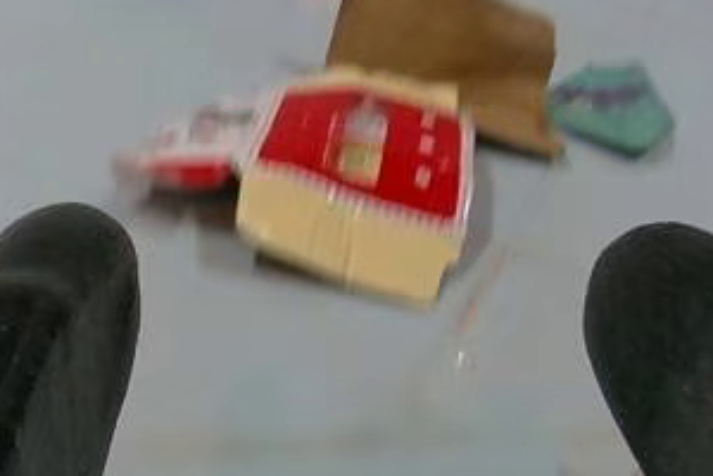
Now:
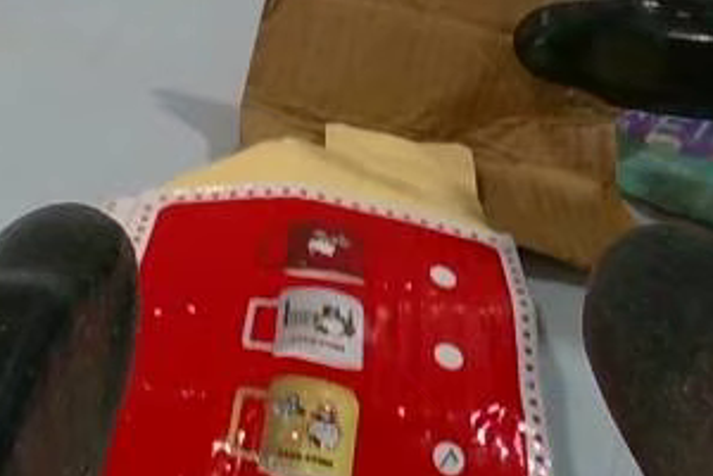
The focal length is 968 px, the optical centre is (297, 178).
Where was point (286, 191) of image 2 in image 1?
[351, 84]
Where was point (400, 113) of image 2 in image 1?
[417, 66]
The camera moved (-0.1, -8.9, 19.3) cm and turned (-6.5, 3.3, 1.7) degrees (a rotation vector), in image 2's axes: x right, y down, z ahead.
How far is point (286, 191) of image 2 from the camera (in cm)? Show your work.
Same point in image 1: (351, 84)
Lens distortion: small
With the camera's turn undone = (351, 84) rotated by (6.5, -3.3, -1.7) degrees = (291, -29)
Shift in y = -29 - 191 = -220 px
Pixels from centre = -29 - 178 = -207 px
Depth = (focal length × move down - pixels from centre × move ahead) / shift = (968 × (-8.9) - (-207) × 19.3) / (-220) = (-8615.2 - (-3995.1)) / (-220) = -4620.1 / (-220) = 21.0 cm
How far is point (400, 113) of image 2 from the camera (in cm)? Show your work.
Same point in image 1: (417, 66)
Lens distortion: small
With the camera's turn undone = (417, 66) rotated by (6.5, -3.3, -1.7) degrees = (357, -49)
Shift in y = -49 - 113 = -162 px
Pixels from centre = -49 - 178 = -227 px
Depth = (focal length × move down - pixels from centre × move ahead) / shift = (968 × (-8.9) - (-227) × 19.3) / (-162) = (-8615.2 - (-4381.1)) / (-162) = -4234.1 / (-162) = 26.1 cm
